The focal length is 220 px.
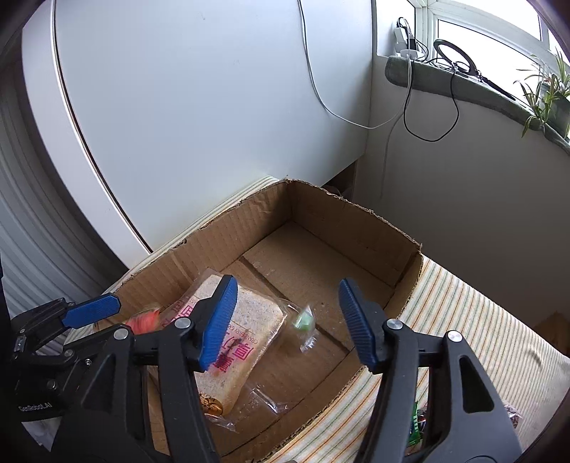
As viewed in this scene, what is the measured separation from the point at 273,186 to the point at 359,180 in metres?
0.539

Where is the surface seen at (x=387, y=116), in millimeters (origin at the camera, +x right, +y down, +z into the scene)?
(273, -294, 495)

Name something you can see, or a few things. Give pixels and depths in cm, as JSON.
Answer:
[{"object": "open cardboard box", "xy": [359, 228], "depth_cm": 20.1}, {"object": "bagged bread loaf", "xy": [242, 342], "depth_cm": 14.1}, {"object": "green sweet", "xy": [303, 322], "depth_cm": 17.8}, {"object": "white wall panel", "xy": [214, 107], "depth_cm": 24.0}]

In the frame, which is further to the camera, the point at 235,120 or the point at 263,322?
the point at 235,120

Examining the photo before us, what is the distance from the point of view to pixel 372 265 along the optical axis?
20.6cm

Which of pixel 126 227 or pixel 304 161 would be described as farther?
pixel 304 161

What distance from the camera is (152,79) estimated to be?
162 mm

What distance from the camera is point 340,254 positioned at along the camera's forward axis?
23.1 centimetres

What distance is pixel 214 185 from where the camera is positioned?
0.996 feet

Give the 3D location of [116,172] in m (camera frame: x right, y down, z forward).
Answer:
(-0.188, -0.059, 0.185)

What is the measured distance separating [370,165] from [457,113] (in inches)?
12.73

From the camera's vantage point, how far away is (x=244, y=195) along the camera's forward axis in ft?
1.071

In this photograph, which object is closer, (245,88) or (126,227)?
(126,227)

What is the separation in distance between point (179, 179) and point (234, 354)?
0.219 metres

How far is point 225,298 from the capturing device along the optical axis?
97 millimetres

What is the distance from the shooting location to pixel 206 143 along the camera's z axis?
260mm

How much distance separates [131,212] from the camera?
221 millimetres

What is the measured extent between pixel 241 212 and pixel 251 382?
16.2 cm
